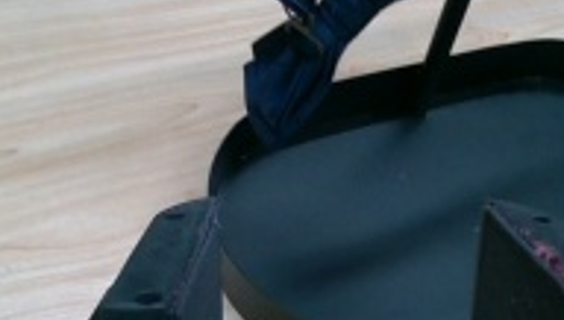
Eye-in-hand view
Query: Give a pixel on an oval base tray, and its distance along the optical axis in centimeters.
Result: [386, 233], 31.2 centimetres
Query: Find how much deeper the spot at pixel [471, 24] is than the spot at pixel [201, 60] in this image.
Result: It's 6.2 centimetres deeper.
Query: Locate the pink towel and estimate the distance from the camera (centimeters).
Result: This photo doesn't show any pink towel.
